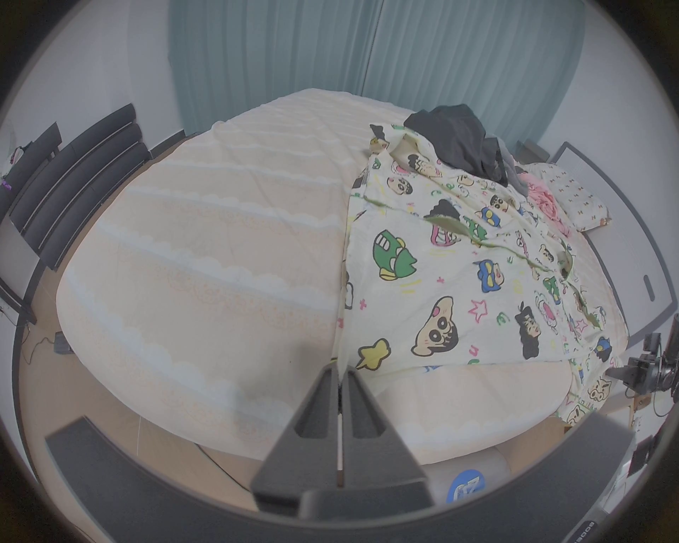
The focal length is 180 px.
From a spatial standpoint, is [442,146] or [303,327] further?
[442,146]

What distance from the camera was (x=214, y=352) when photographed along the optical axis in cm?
9.7

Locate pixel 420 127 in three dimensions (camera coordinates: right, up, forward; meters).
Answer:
(0.212, 0.372, 0.375)

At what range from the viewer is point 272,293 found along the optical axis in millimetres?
125

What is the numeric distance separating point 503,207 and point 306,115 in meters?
0.520

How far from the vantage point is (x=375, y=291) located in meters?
0.122

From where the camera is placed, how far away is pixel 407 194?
7.93 inches

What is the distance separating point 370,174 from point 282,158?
13.6cm

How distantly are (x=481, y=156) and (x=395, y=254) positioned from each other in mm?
409

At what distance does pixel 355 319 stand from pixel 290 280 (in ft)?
0.183

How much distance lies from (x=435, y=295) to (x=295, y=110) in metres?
0.614

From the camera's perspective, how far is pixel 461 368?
0.109 meters

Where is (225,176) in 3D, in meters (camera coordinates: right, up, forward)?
(-0.147, 0.124, 0.200)

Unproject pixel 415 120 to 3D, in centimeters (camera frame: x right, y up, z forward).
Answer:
(20.5, 40.1, 37.9)

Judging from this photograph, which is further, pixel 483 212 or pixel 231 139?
pixel 231 139

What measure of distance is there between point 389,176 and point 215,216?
21.2 centimetres

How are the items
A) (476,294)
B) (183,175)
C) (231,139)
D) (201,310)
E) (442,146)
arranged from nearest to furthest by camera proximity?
1. (201,310)
2. (476,294)
3. (183,175)
4. (231,139)
5. (442,146)

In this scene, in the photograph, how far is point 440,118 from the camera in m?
0.341

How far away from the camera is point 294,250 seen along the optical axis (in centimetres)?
14.9

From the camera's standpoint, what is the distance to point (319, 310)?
0.405ft

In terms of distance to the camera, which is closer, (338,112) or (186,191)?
(186,191)

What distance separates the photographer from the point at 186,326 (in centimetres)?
10.1

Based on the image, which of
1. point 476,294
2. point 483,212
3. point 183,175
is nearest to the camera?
point 476,294
